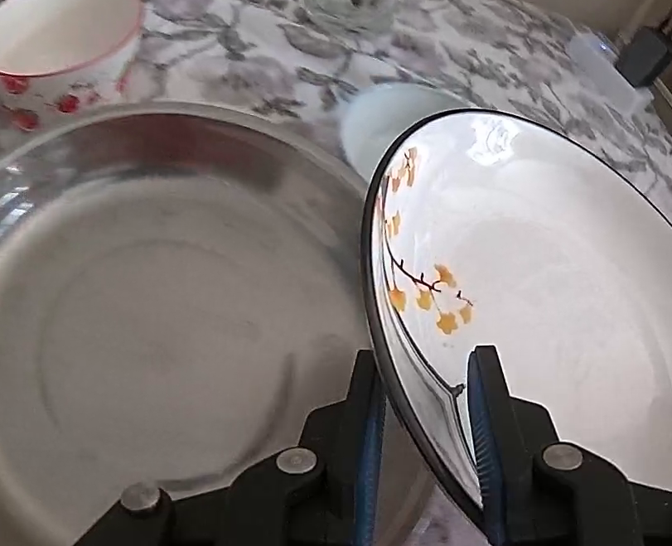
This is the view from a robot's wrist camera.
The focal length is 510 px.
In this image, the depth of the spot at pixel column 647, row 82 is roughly 0.454 metres.
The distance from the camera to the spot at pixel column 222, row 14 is 0.376 metres.
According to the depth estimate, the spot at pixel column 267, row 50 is 0.367 metres from the camera.
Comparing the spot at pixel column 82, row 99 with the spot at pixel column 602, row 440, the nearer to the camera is the spot at pixel column 602, row 440.
